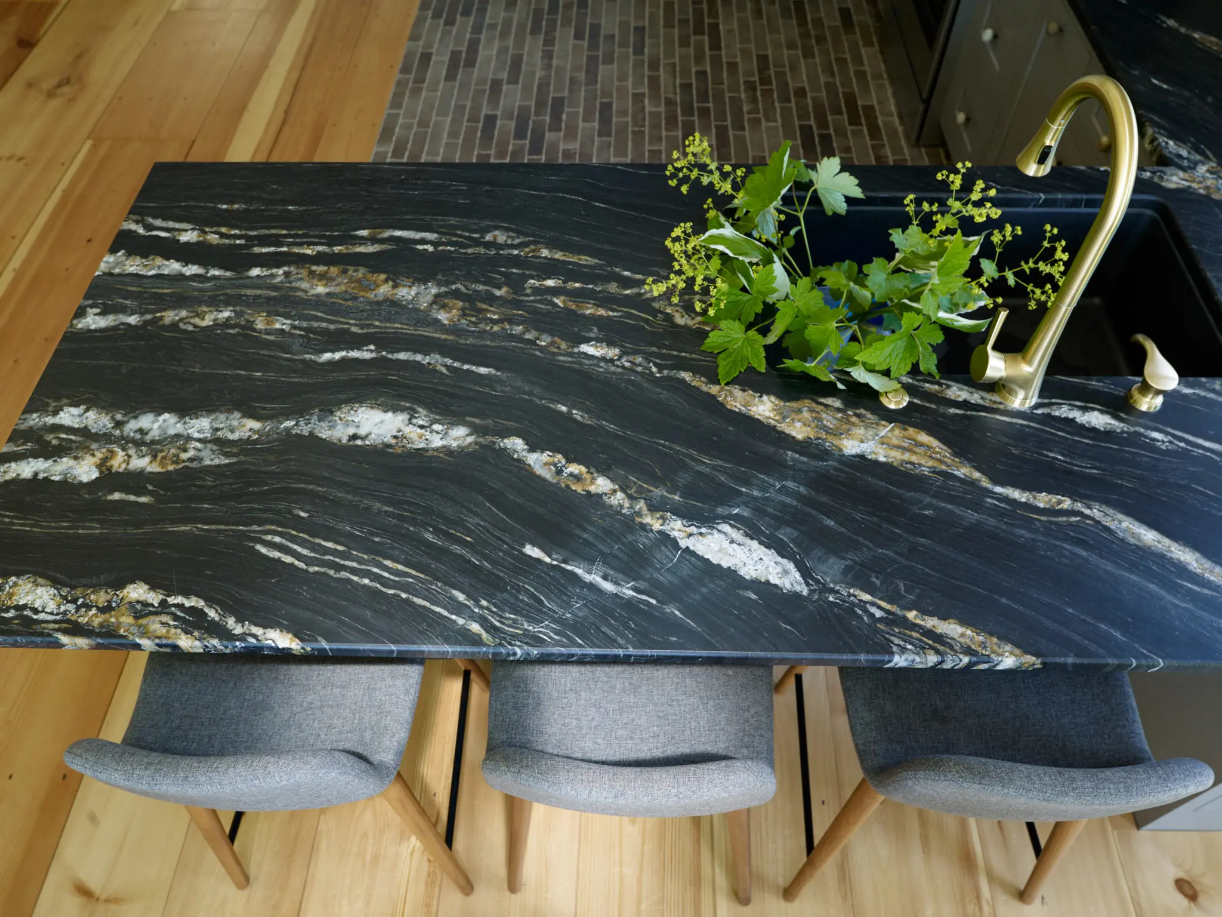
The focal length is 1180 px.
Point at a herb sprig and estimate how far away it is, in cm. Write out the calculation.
Pixel: (838, 292)
Endpoints: (673, 256), (1058, 289)
Apparent span = sqrt((1058 - 673)^2 + (289 - 256)^2) = 386 px
True span: about 48.6 cm
Depth = focal length * true span / apparent span = 1180 * 48.6 / 386 = 148.6 cm
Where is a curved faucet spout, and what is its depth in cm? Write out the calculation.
Pixel: (1101, 233)
Endpoints: (1013, 406), (1113, 81)
Apparent span = sqrt((1113 - 1013)^2 + (406 - 81)^2) = 340 px
True span: about 39.7 cm
Depth = focal length * true span / apparent span = 1180 * 39.7 / 340 = 137.8 cm
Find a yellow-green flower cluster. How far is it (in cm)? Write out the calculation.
Pixel: (687, 267)
Endpoints: (677, 301), (691, 224)
Apparent span = sqrt((691 - 677)^2 + (301 - 224)^2) = 78 px
True span: about 10.7 cm
Depth = focal length * true span / apparent span = 1180 * 10.7 / 78 = 161.9 cm
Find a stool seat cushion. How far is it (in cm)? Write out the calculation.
Pixel: (1009, 742)
Endpoints: (848, 717), (1211, 772)
Apparent span = sqrt((1211 - 848)^2 + (772 - 717)^2) = 367 px
True span: about 47.4 cm
Depth = focal length * true span / apparent span = 1180 * 47.4 / 367 = 152.4 cm
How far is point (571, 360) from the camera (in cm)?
158.4
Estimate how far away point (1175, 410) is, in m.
1.506
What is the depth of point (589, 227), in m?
1.736
